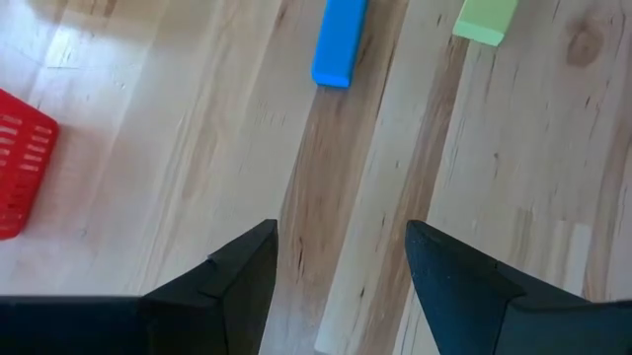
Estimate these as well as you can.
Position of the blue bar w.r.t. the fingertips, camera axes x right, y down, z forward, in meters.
(0.006, -0.123, 0.095)

